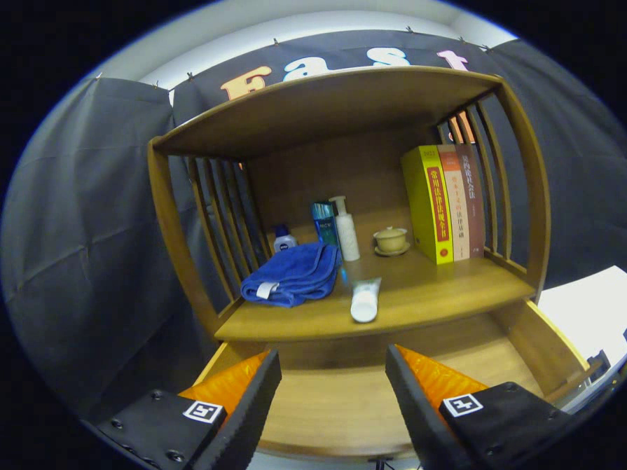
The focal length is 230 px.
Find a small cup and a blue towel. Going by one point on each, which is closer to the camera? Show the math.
Small cup: pixel (389, 237), depth ≈ 50.3 cm
Blue towel: pixel (301, 267), depth ≈ 41.5 cm
Compare the depths: 41.5 < 50.3
Closer to the camera: blue towel
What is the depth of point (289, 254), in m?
0.454
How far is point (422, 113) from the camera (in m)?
0.377
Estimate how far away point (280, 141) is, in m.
0.471
